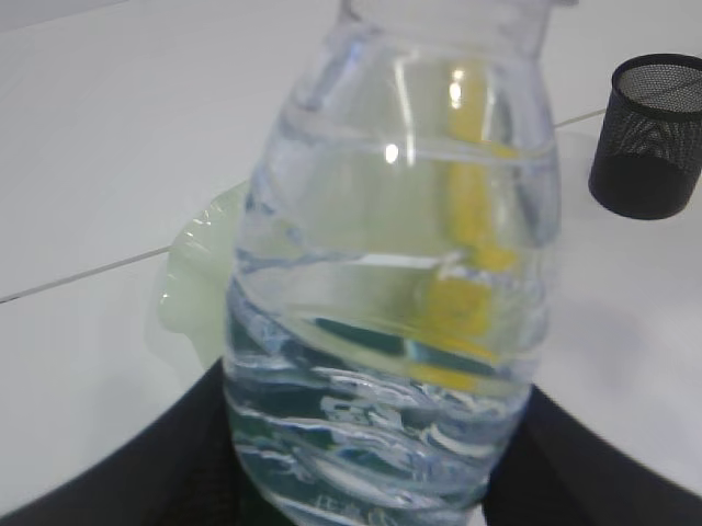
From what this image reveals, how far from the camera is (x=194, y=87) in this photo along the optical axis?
671 mm

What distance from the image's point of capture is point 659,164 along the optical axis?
1.340 feet

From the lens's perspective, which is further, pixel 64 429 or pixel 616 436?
pixel 64 429

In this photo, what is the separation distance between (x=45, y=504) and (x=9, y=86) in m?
0.82

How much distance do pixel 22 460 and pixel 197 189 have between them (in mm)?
273

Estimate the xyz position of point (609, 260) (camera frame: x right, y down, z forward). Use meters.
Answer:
(0.198, 0.011, 0.418)

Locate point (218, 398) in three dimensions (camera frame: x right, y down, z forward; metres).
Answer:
(-0.023, 0.027, 0.095)

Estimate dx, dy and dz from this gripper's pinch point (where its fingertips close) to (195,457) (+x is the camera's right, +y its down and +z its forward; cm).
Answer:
(-2.5, -0.5, -4.2)

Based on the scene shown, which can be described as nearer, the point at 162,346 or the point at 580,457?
the point at 580,457

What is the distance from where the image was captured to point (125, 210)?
1.724ft

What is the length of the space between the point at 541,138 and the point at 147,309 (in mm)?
384

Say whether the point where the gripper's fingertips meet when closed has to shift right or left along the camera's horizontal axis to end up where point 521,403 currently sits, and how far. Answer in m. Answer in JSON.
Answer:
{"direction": "right", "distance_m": 0.026}

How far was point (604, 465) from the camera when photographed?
74 millimetres

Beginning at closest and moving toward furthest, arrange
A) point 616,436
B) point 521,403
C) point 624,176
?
point 521,403
point 616,436
point 624,176

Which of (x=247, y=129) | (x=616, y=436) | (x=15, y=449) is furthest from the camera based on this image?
(x=247, y=129)

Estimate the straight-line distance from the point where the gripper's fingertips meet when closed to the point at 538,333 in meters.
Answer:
0.29

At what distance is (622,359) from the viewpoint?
1.184ft

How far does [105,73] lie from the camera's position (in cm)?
72.0

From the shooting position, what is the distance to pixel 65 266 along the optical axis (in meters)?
0.48

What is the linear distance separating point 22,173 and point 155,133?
14.4 centimetres

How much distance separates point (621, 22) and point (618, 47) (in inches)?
2.37

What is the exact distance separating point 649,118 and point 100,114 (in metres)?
0.58

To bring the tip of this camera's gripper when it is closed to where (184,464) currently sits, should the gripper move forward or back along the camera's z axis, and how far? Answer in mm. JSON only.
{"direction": "back", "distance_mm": 45}

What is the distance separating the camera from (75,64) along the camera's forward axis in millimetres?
749

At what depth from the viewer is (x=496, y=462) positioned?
0.323 feet

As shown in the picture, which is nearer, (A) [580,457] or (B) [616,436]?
(A) [580,457]

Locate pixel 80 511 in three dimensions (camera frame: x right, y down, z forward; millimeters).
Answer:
(-32, 31, 64)
